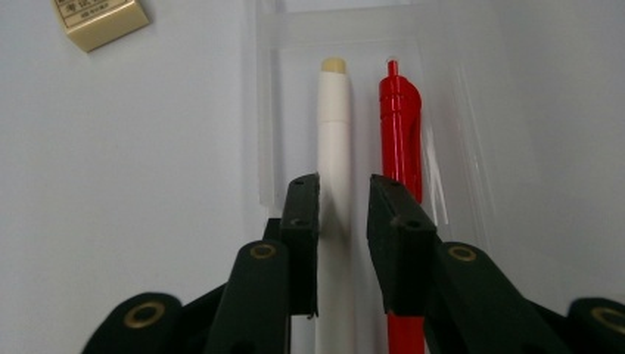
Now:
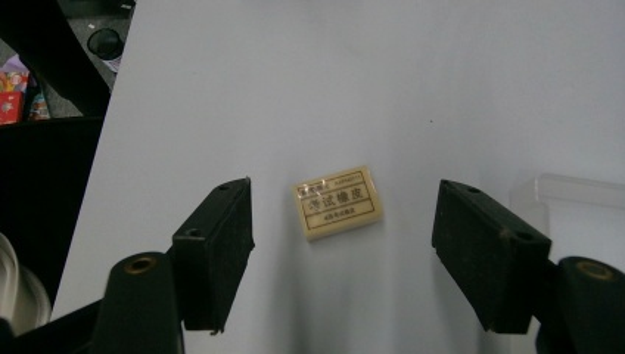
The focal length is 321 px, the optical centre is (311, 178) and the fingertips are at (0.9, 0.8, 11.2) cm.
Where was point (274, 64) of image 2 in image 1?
out of view
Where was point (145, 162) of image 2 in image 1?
out of view
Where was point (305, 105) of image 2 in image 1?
out of view
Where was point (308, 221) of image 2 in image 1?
[66, 22]
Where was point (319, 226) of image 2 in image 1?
[77, 24]
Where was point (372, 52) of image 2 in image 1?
out of view
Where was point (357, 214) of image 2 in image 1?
[111, 7]
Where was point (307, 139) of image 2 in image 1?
out of view
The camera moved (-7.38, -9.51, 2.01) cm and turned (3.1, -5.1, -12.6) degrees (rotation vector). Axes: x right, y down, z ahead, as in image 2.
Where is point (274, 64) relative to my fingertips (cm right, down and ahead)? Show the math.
Same point in image 1: out of view, so can't triangulate
Estimated depth ≈ 16.5 cm
Right of the camera = (x - centre x) · depth / focal length = (274 - 311) · 16.5 / 321 = -1.9 cm
Down from the camera = (y - centre y) · depth / focal length = (64 - 178) · 16.5 / 321 = -5.9 cm
Offset = (right, down, depth) - fingertips = (-1.9, -5.9, 16.5) - (0.9, 0.8, 11.2) = (-2.8, -6.7, 5.3) cm
Between the fingers? no
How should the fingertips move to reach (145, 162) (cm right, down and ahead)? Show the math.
Same point in image 1: out of view, so can't triangulate
Estimated depth ≈ 15.1 cm
Right of the camera = (x - centre x) · depth / focal length = (145 - 311) · 15.1 / 321 = -7.8 cm
Down from the camera = (y - centre y) · depth / focal length = (162 - 178) · 15.1 / 321 = -0.8 cm
Offset = (right, down, depth) - fingertips = (-7.8, -0.8, 15.1) - (0.9, 0.8, 11.2) = (-8.7, -1.6, 3.9) cm
Between the fingers? no
